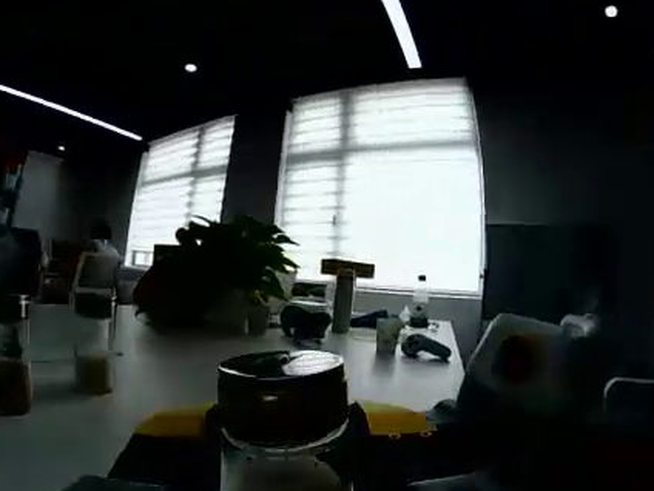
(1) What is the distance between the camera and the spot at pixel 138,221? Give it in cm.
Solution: 370.0
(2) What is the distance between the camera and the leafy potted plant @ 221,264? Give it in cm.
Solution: 92.0
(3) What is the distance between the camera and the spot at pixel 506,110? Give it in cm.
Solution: 210.3
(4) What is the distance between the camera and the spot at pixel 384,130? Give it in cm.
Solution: 258.3
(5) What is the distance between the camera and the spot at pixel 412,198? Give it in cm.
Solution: 241.6
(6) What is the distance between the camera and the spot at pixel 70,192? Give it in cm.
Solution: 385.4
